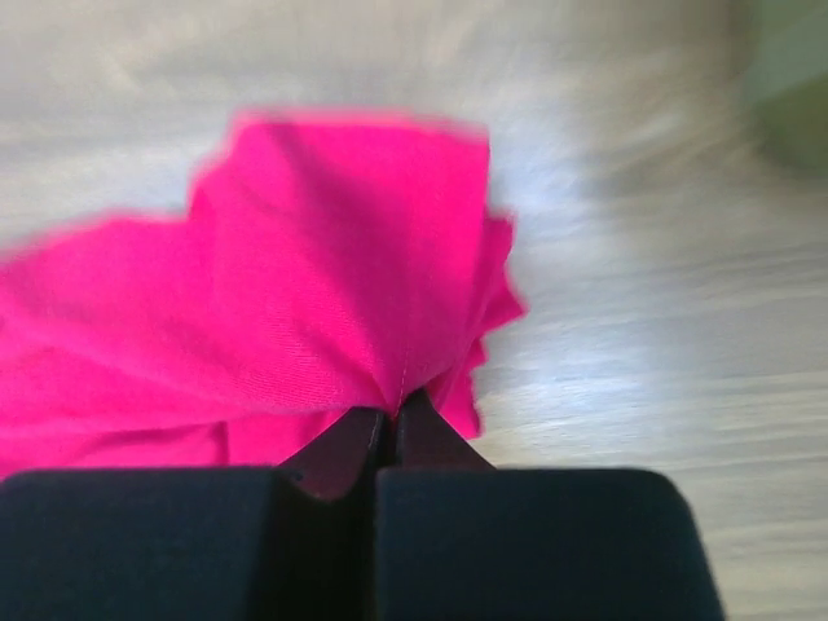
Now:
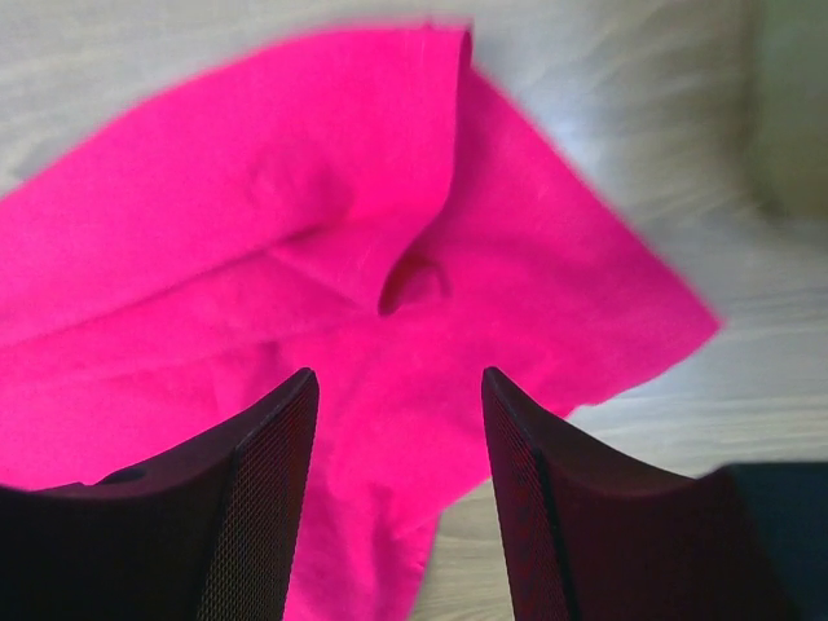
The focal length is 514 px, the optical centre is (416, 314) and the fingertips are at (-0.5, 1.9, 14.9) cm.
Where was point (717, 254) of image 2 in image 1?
[708, 204]
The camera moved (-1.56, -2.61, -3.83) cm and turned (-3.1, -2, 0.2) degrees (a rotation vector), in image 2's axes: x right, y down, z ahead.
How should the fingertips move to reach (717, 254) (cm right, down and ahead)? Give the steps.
In image 1: (708, 204)
Lens distortion: small
Corrected for the turn = (708, 204) rotated by (3.1, 2, -0.2) degrees = (736, 171)
Disparity in y = 171 - 254 = -83 px
Pixels from centre = 171 - 314 = -143 px
Depth = (focal length * move down - pixels from centre * move ahead) / disparity = (514 * (-2.61) - (-143) * (-3.83)) / (-83) = (-1341.54 - 547.69) / (-83) = -1889.23 / (-83) = 22.8 cm
Right of the camera ~ 13.5 cm
Down from the camera ~ -2.7 cm
From the fingertips = (right, down, depth) - fingertips = (13.5, -2.7, 22.8) - (-0.5, 1.9, 14.9) = (14.0, -4.6, 7.9) cm
Would the fingertips close on that exact spot? no
